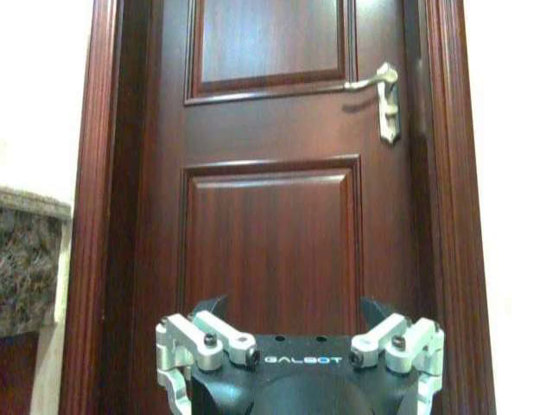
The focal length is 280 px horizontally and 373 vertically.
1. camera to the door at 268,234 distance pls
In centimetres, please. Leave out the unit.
67.3
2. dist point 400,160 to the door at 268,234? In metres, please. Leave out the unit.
0.333
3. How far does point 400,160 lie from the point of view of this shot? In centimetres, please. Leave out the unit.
64.4
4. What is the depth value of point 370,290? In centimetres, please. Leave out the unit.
62.3
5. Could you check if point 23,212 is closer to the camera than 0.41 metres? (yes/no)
No
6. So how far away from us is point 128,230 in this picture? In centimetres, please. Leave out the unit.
68.4
